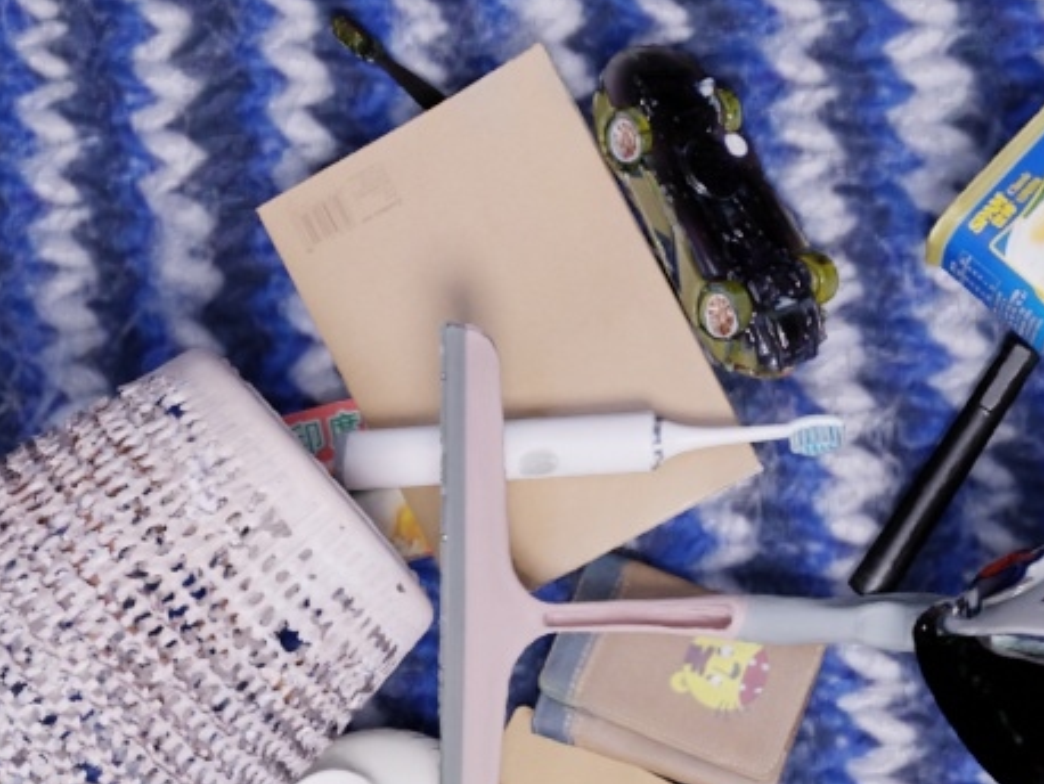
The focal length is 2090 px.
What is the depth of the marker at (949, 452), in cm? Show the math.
Edges: (1023, 341), (866, 594)
Actual span across the line of sight ≈ 13.1 cm
Span in pixels = √((1023 - 866)² + (594 - 341)²) = 298 px
Distance = focal length × actual span / span in pixels = 2090 × 13.1 / 298 = 91.9 cm
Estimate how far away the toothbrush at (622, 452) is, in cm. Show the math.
Edges: (338, 462), (845, 430)
Actual span across the line of sight ≈ 21.8 cm
Span in pixels = √((845 - 338)² + (462 - 430)²) = 508 px
Distance = focal length × actual span / span in pixels = 2090 × 21.8 / 508 = 89.7 cm
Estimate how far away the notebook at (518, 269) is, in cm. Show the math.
Edges: (400, 126), (619, 546)
Actual span across the line of sight ≈ 20.9 cm
Span in pixels = √((619 - 400)² + (546 - 126)²) = 474 px
Distance = focal length × actual span / span in pixels = 2090 × 20.9 / 474 = 92.2 cm
